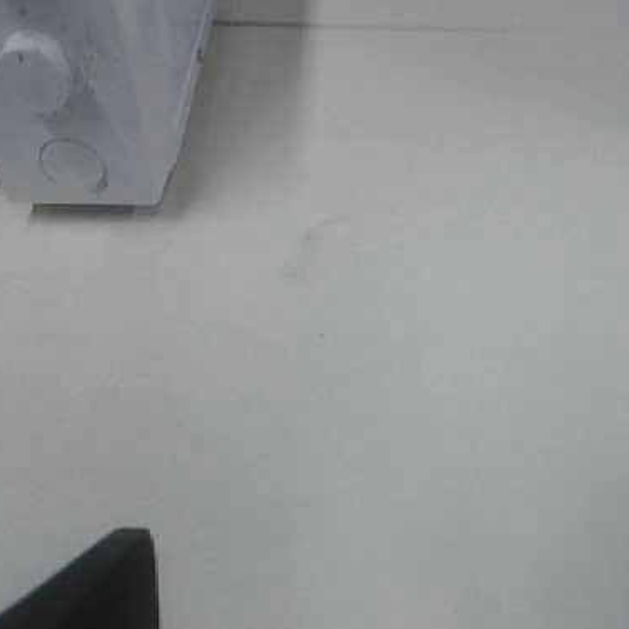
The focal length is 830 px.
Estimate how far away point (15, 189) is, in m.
0.50
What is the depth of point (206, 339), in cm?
47.1
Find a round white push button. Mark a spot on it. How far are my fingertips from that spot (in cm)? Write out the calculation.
Where the fingertips would meet: at (406, 585), depth ≈ 12.0 cm
Round white push button: at (70, 162), depth ≈ 48.6 cm
Ahead = object depth − fingertip depth = 48.6 − 12.0 = 36.6 cm
Right of the fingertips ≈ -19.4 cm
Down from the fingertips ≈ -15.1 cm
Straight-line distance = √(ahead² + right² + down²) = √(36.6² + (-19.4)² + (-15.1)²) = 44.1 cm
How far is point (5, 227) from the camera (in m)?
0.52
